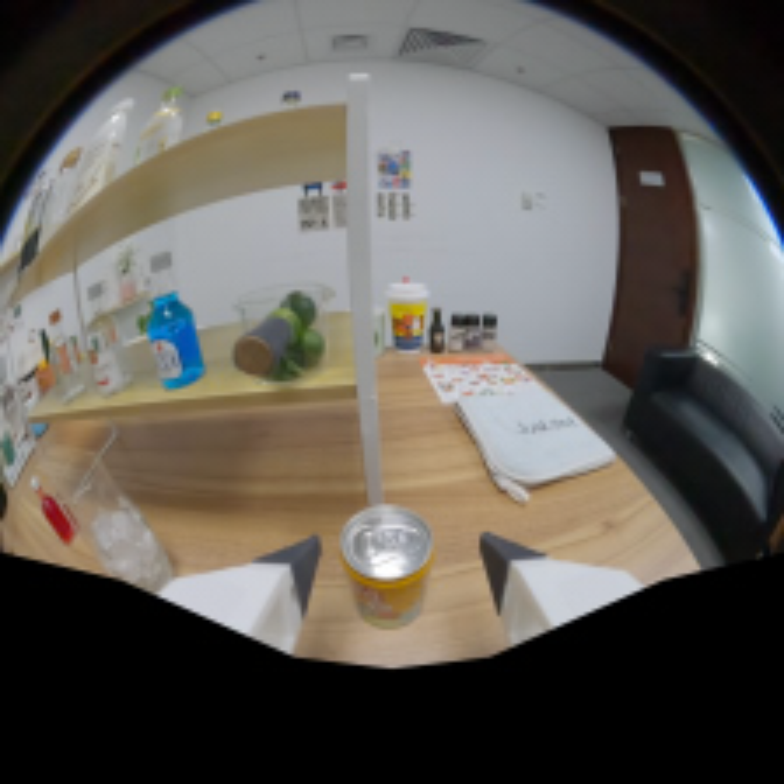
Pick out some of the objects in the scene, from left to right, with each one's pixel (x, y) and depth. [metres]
1. blue bottle: [173, 341], 0.168 m
2. clear fruit bowl: [285, 327], 0.153 m
3. green lime: [299, 302], 0.174 m
4. green lime: [313, 344], 0.186 m
5. yellow metal can: [386, 551], 0.151 m
6. yellow paper cup: [407, 302], 0.590 m

